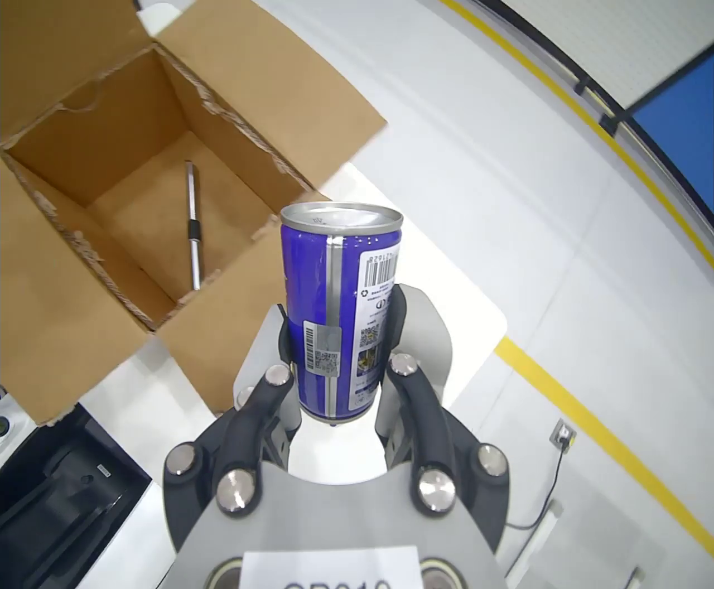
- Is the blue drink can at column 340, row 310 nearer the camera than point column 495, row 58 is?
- Yes
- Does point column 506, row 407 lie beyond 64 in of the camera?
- No
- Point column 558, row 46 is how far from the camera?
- ~1.408 m
